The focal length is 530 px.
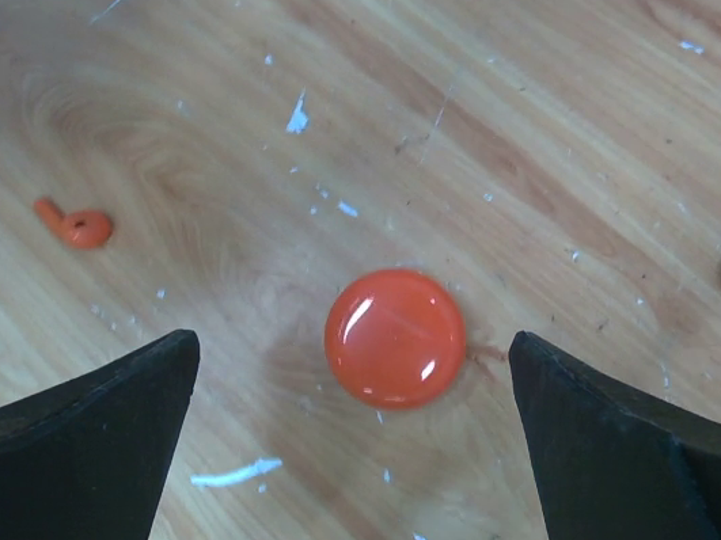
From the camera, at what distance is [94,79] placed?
0.218m

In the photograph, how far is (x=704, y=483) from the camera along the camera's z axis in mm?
62

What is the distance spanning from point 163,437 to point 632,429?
104 mm

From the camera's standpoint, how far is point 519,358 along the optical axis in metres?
0.142

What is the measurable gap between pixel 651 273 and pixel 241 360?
0.520 feet

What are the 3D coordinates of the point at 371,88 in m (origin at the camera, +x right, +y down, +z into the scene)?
(0.004, -0.072, 0.212)

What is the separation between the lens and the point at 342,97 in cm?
21.2

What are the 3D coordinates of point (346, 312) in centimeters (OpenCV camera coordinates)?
(-0.5, 1.5, 18.1)

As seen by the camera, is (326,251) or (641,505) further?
(326,251)

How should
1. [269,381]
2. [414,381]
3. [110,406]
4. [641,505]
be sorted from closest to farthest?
1. [641,505]
2. [110,406]
3. [414,381]
4. [269,381]

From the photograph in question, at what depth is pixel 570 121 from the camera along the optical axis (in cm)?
20.6

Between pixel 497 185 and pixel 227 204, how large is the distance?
105 mm

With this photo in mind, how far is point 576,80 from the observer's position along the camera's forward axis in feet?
0.683

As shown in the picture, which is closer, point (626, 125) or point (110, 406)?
point (110, 406)

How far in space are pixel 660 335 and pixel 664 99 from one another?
0.093 meters

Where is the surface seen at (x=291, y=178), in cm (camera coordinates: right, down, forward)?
(-2.7, -3.6, 20.8)

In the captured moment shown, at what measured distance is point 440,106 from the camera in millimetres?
209

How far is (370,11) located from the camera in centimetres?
21.6

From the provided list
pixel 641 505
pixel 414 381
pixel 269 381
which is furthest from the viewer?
pixel 269 381

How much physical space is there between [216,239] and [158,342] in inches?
3.04

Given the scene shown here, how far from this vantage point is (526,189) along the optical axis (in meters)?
0.203

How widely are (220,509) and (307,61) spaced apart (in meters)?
0.176

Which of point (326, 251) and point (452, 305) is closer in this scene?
point (452, 305)
